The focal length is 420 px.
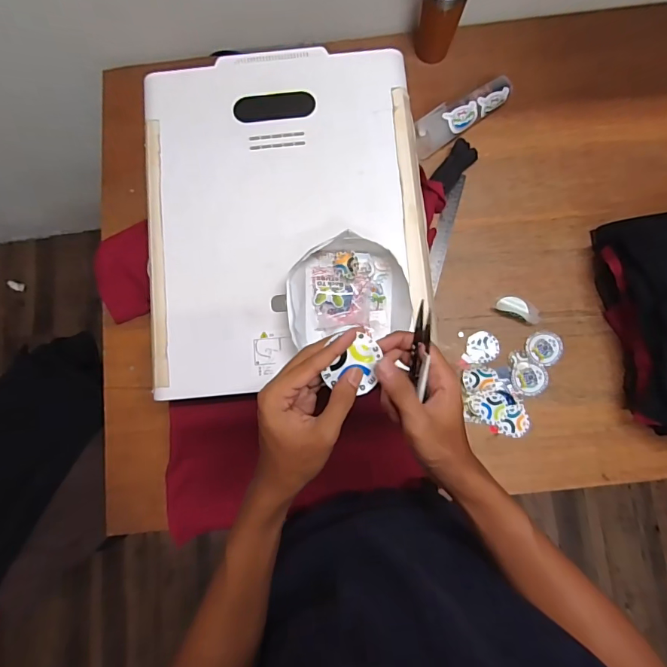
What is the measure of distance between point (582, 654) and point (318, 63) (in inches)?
29.95

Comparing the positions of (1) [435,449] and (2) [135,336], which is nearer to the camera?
(1) [435,449]

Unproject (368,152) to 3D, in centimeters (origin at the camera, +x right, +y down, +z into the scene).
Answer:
(5.1, -26.5, 61.4)

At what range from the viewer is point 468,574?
37.7 cm

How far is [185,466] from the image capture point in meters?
0.68

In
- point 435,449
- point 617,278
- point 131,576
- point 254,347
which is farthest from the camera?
point 131,576

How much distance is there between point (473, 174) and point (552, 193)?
15.2 cm

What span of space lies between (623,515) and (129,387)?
158.7 centimetres

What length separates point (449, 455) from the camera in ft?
1.18

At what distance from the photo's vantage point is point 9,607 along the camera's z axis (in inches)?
35.14

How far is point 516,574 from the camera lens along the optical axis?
366 millimetres

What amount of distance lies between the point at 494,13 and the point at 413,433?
3.007 feet

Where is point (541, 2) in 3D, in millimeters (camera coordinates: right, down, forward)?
(406, -645, 817)

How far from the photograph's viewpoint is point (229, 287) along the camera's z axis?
1.948 feet

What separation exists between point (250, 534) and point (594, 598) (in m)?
0.30

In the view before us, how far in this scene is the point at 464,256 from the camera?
0.77 meters

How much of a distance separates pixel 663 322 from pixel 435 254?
1.182 feet

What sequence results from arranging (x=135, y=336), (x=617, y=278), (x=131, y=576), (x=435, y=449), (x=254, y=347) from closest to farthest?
(x=435, y=449)
(x=254, y=347)
(x=617, y=278)
(x=135, y=336)
(x=131, y=576)

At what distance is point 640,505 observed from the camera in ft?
4.64

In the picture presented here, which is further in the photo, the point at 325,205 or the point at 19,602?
the point at 19,602

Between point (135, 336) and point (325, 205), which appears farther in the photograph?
point (135, 336)

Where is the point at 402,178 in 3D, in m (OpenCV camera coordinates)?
(0.100, -0.225, 0.610)

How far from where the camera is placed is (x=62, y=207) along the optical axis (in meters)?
1.69
